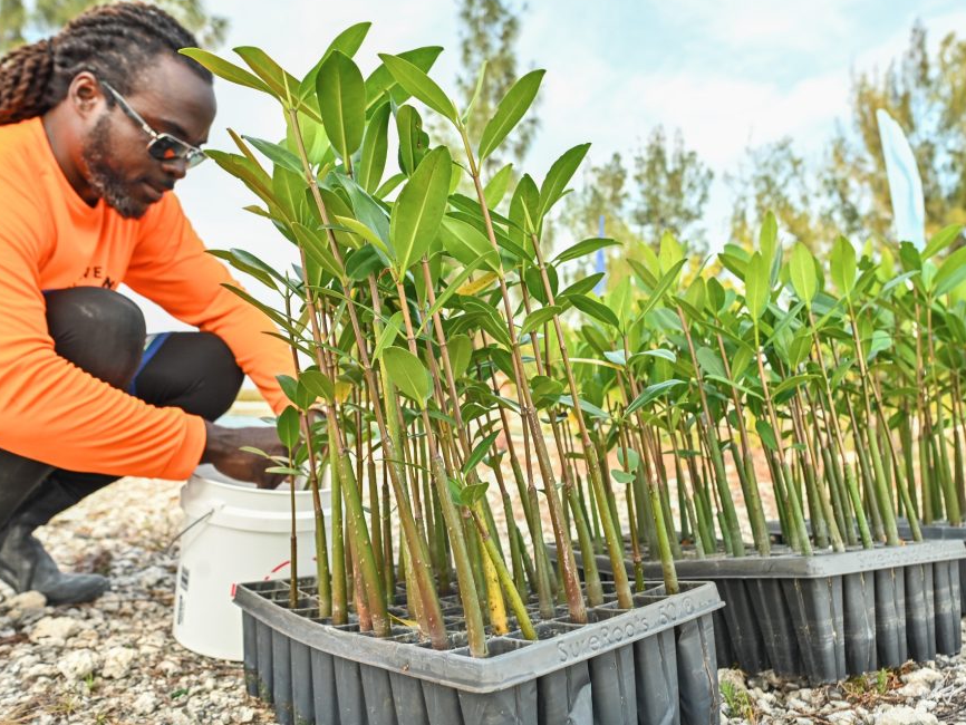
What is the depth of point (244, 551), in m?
1.354
